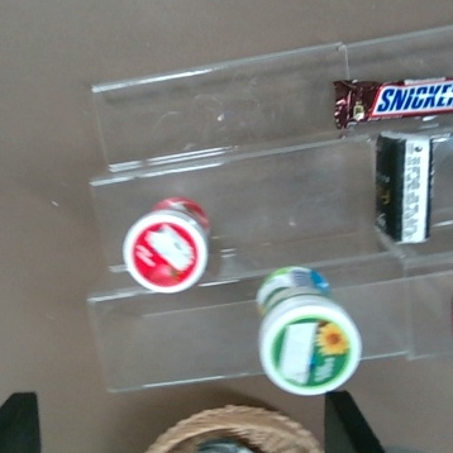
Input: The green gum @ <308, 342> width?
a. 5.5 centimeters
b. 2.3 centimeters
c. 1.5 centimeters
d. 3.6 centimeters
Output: a. 5.5 centimeters
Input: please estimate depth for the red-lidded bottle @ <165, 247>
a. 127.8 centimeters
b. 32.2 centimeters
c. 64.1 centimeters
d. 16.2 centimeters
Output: b. 32.2 centimeters
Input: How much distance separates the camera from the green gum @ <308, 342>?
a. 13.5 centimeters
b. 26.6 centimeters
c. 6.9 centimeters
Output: b. 26.6 centimeters
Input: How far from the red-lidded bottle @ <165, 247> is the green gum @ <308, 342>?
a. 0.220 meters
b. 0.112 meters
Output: b. 0.112 meters
